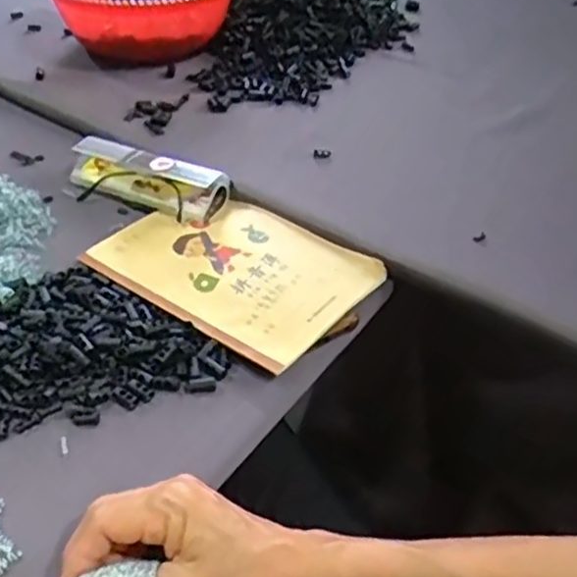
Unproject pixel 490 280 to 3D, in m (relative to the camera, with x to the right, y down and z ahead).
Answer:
(0.324, -0.013, 1.118)

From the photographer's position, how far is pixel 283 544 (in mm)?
346

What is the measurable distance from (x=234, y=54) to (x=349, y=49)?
148 mm

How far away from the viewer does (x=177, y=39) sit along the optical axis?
2.553 feet

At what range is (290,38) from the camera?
0.838m

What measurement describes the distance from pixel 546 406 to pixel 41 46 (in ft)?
2.380

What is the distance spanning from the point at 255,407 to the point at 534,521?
0.412 meters

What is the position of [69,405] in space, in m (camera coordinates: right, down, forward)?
(-0.147, 0.079, 0.459)

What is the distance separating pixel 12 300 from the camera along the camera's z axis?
0.523 meters

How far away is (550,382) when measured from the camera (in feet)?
1.736

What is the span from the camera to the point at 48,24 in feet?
3.004

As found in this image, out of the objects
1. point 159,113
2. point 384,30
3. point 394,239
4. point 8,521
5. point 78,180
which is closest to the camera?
point 8,521

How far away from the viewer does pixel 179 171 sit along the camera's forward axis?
24.48 inches

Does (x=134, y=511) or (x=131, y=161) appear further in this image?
(x=131, y=161)

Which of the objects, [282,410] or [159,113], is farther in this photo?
[159,113]

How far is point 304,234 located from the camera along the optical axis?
23.43 inches

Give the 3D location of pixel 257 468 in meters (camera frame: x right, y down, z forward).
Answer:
(-0.026, 0.149, 0.569)

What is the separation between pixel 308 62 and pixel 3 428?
0.551 meters

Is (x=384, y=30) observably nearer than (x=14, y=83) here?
No

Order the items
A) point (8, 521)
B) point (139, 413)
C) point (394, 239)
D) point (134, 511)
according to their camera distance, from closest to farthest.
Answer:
point (134, 511)
point (8, 521)
point (139, 413)
point (394, 239)

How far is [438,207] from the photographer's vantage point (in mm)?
1062

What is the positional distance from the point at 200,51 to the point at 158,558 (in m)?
0.654

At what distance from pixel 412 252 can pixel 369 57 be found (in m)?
0.431
